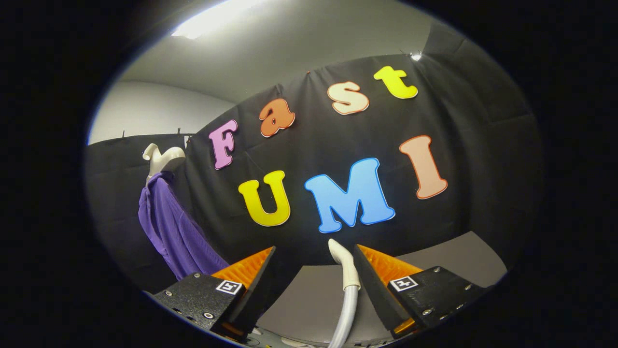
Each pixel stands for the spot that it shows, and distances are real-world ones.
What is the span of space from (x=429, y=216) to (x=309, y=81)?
1.019 meters

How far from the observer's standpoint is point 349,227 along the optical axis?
0.660 metres

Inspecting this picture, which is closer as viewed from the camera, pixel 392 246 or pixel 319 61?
pixel 392 246

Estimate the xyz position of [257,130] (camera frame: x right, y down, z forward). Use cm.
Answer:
(-33.0, -32.7, 82.8)

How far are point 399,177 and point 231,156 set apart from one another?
0.901 m

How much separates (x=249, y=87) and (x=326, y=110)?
7.791ft

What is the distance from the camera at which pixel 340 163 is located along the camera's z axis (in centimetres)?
67.9

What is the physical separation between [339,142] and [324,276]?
1.965 ft

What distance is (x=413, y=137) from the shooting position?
1.787 feet

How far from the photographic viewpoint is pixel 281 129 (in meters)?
0.783

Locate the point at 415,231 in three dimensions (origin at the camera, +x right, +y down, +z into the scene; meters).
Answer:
(0.440, 0.257, 0.555)

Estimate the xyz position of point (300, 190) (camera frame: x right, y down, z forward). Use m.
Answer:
(-0.065, 0.056, 0.739)

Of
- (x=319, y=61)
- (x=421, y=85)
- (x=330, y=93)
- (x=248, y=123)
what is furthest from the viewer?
(x=319, y=61)

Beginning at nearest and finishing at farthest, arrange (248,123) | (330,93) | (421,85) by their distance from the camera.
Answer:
1. (421,85)
2. (330,93)
3. (248,123)

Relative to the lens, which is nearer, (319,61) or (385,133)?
(385,133)

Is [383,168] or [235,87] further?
[235,87]

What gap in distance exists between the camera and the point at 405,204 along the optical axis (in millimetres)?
576

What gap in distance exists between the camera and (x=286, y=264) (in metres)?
0.738

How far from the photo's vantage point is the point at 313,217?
2.347 ft

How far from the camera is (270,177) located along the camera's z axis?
0.787 m

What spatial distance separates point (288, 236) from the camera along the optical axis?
745 millimetres

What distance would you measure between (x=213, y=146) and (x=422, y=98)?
123.7 centimetres

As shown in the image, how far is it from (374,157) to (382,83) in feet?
1.457
